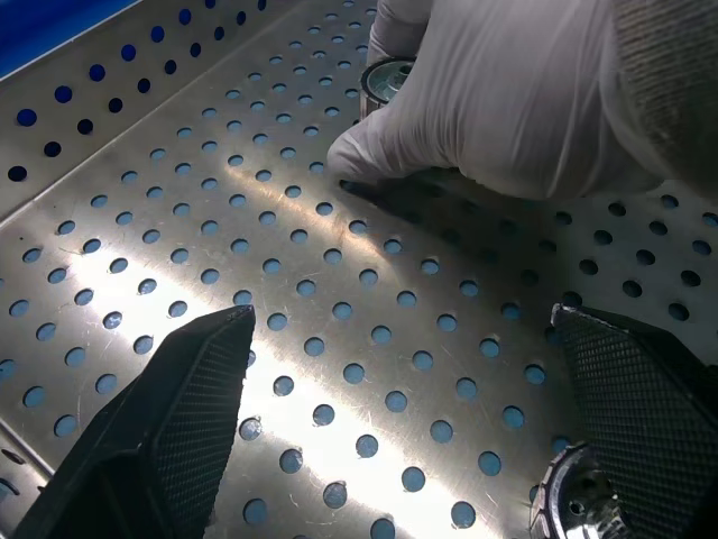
Which of point (257,126) and point (70,329) is at the greater distance from the camera? point (257,126)
How far off is point (186,354) from whoever took this picture? Measure in centimetres. A rough figure will do. Digits only. 7
I want to know how far point (507,422) is from the camera. Measure in centimetres. A rough figure will do. Digits only. 14
